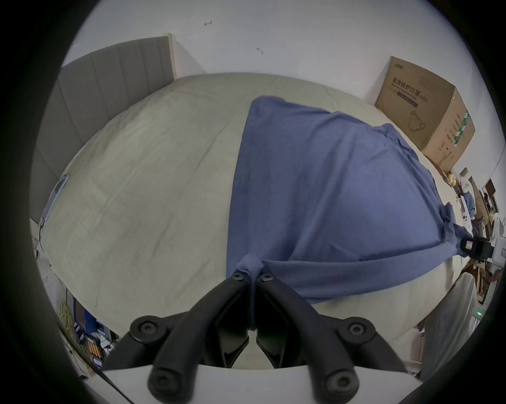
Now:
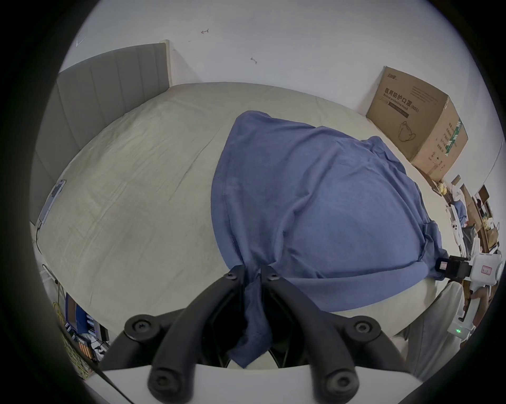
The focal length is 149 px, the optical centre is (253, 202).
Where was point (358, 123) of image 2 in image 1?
[369, 111]
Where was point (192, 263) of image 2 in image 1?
[219, 252]
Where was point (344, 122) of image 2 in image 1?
[356, 110]
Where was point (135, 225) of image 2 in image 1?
[147, 213]
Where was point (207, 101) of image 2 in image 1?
[216, 89]
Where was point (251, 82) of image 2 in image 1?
[258, 72]
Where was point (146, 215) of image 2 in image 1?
[161, 201]
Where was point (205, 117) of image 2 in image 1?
[217, 103]
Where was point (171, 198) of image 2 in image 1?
[190, 181]
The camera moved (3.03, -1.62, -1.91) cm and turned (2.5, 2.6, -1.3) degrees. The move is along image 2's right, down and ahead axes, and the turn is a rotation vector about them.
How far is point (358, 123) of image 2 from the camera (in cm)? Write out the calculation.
In image 1: (369, 111)
Lens distortion: too large to triangulate
Estimated depth ≈ 58.5 cm
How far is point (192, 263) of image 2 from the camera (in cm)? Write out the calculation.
In image 1: (219, 252)
Lens distortion: too large to triangulate
Estimated depth ≈ 15.5 cm
